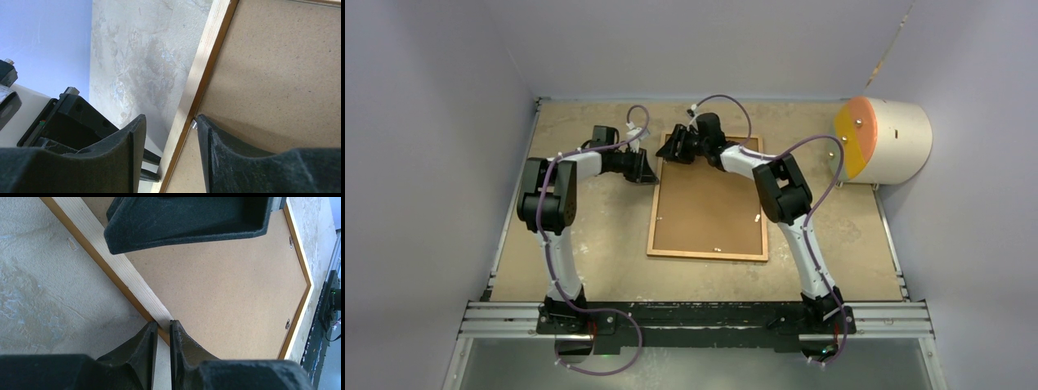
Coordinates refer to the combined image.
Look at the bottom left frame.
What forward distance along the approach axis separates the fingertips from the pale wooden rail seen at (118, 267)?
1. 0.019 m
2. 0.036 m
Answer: 1
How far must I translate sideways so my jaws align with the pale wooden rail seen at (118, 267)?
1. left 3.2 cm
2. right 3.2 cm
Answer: 1
